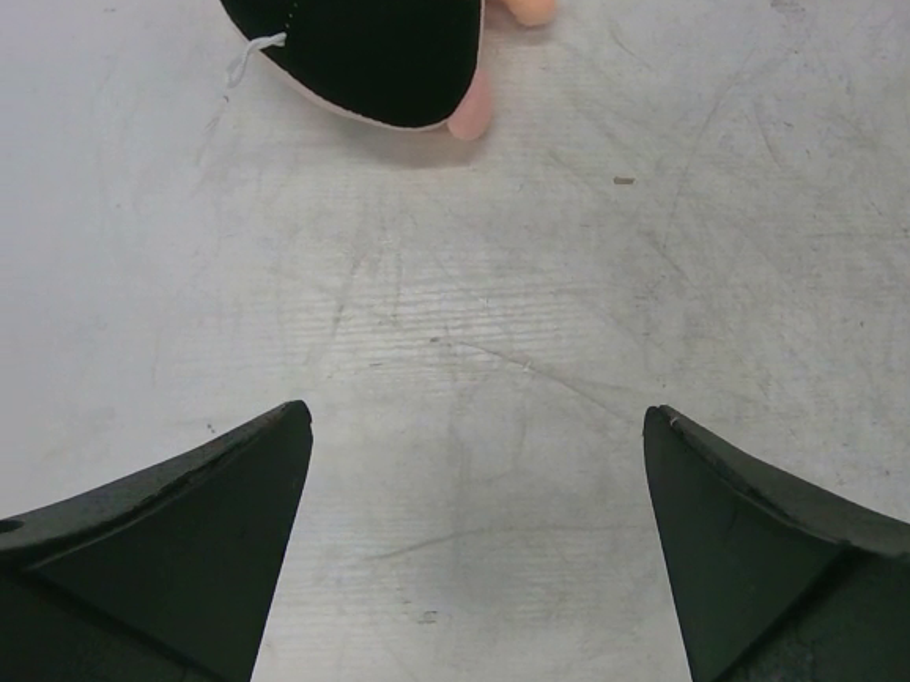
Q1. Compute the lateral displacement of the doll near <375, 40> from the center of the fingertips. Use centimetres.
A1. left by 4.4

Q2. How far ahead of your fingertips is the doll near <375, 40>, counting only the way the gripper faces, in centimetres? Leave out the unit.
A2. 15.4

